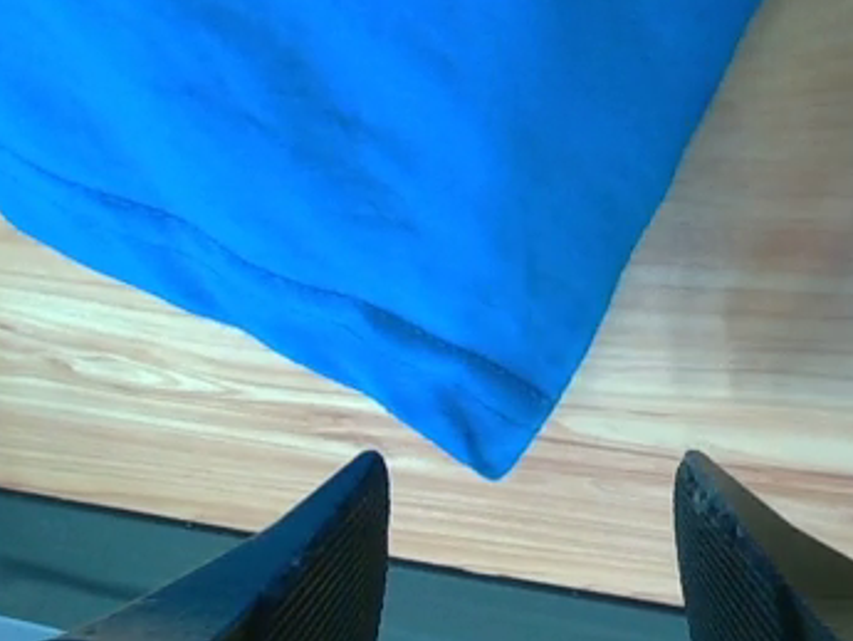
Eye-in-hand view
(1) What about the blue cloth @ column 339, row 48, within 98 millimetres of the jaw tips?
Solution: yes
